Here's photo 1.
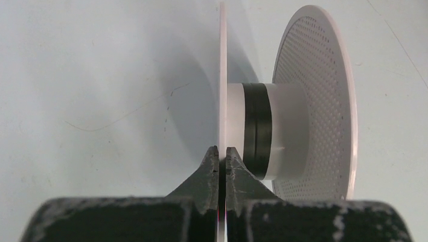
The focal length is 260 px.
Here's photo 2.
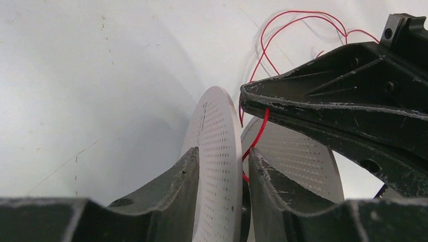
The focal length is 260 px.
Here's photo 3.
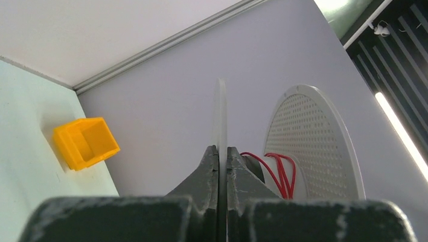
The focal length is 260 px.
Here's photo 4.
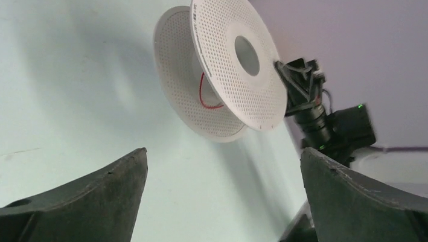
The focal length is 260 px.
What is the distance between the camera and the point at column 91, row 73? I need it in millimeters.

364 mm

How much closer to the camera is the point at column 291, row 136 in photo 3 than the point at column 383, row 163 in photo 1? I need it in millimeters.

101 mm

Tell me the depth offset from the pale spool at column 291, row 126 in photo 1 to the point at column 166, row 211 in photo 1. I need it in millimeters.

-142 mm

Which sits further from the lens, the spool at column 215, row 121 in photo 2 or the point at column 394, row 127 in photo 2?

The spool at column 215, row 121 in photo 2

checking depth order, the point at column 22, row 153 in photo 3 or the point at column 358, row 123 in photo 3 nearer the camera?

The point at column 22, row 153 in photo 3

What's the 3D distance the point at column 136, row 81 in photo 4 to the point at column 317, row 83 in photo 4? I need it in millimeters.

303 mm

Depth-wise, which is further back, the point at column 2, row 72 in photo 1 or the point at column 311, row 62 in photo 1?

The point at column 2, row 72 in photo 1

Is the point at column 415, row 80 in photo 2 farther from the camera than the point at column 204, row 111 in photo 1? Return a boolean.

False

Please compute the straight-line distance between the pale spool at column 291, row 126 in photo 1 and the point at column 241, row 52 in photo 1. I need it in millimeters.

190 mm

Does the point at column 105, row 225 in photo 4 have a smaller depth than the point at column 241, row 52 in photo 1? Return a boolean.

True

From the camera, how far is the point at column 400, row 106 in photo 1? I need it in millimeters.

321 mm

